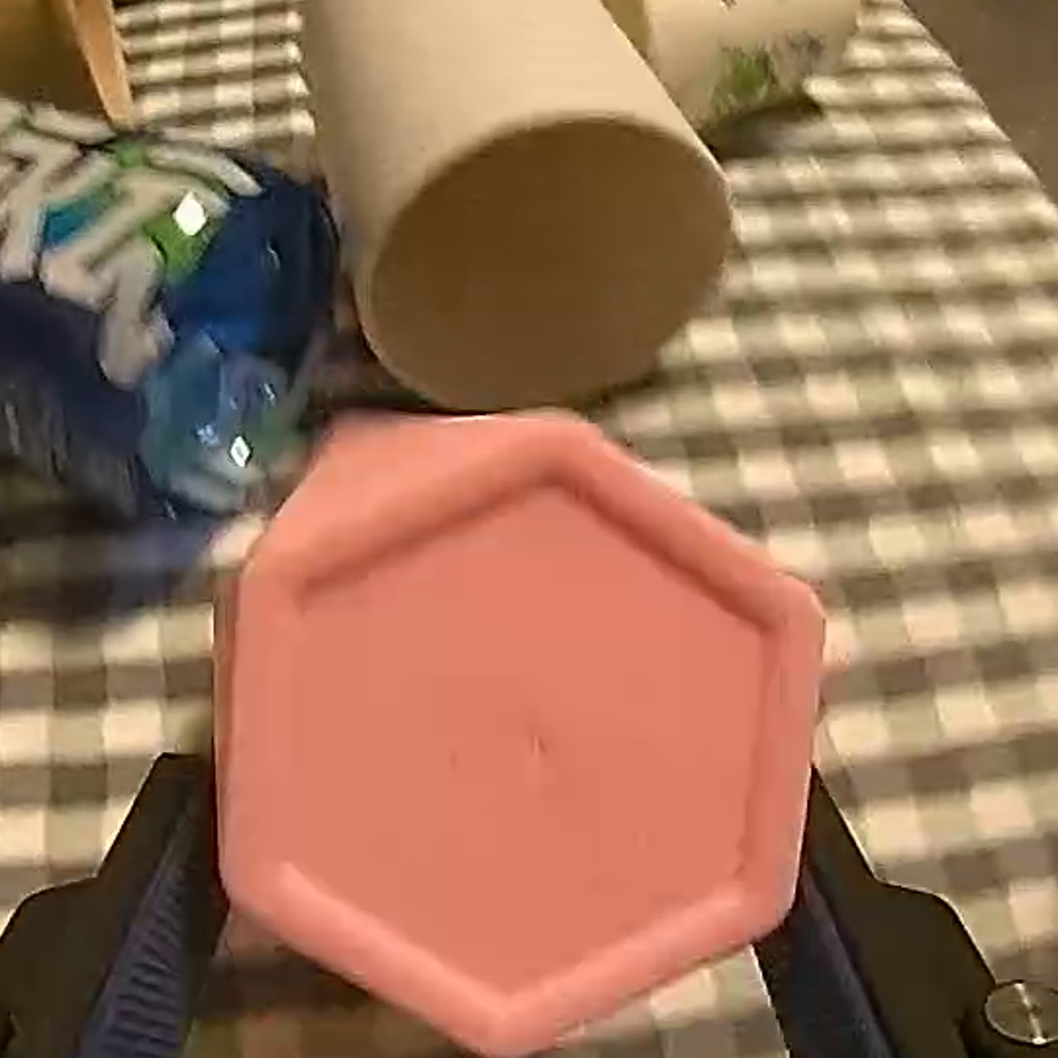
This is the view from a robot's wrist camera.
How wide does the pink hexagonal cup @ (x=520, y=698) measure?
A) 1.9 inches
B) 3.9 inches
A

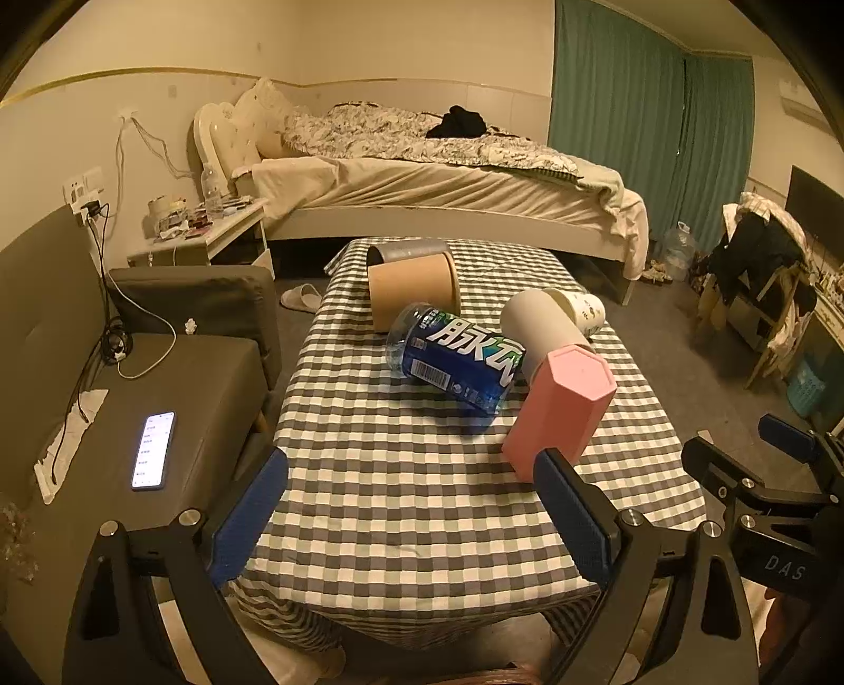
How wide does the blue-labelled bottle measure?
A) 2.4 inches
B) 1.1 inches
A

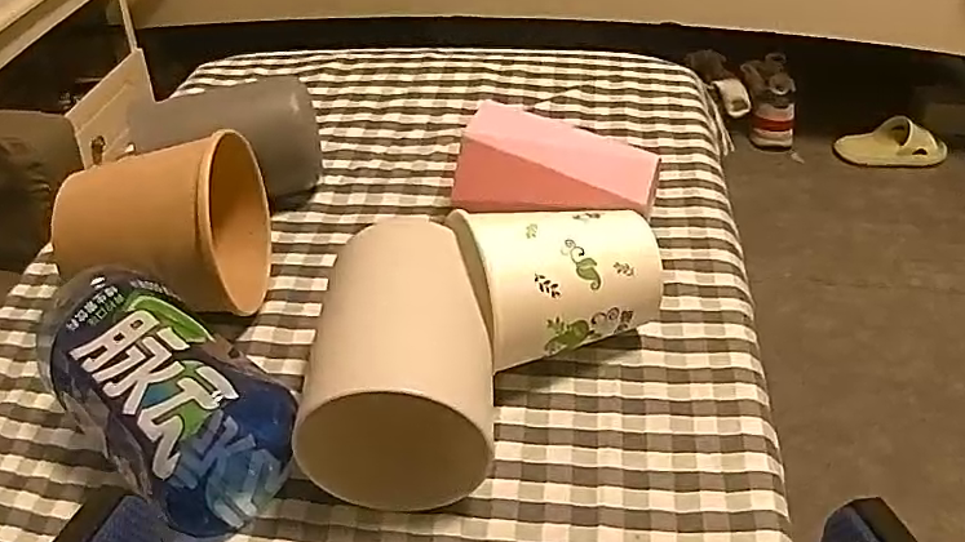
How wide does the white cup @ (x=397, y=392) measure?
A) 4.9 inches
B) 2.6 inches
B

